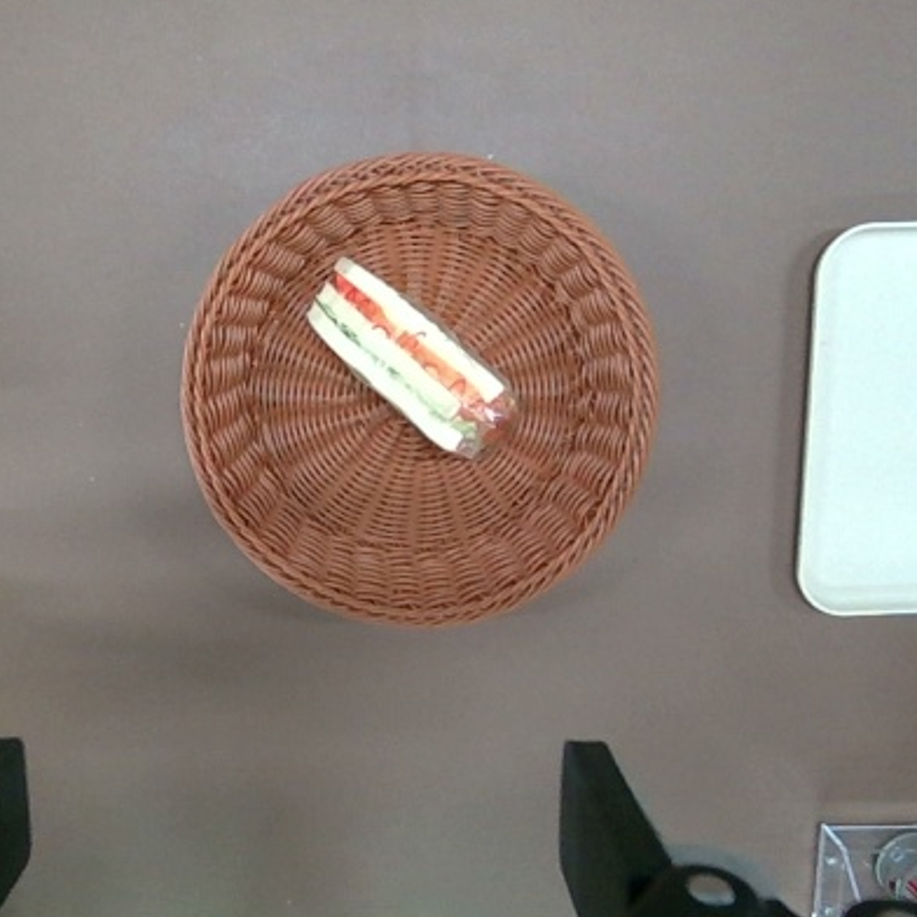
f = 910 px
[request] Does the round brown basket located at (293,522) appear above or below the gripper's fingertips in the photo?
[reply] Above
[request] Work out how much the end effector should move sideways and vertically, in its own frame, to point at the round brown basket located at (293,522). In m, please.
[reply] 0.036 m to the left and 0.062 m down
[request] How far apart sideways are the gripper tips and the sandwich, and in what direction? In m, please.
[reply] 0.038 m to the right
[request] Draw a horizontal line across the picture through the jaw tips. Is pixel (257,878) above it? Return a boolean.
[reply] False
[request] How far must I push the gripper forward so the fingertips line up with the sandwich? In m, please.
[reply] ~0.361 m
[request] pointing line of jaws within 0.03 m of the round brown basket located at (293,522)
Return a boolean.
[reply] False
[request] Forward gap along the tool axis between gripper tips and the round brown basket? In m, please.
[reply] ~0.444 m
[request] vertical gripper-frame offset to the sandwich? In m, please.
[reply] 0.052 m up
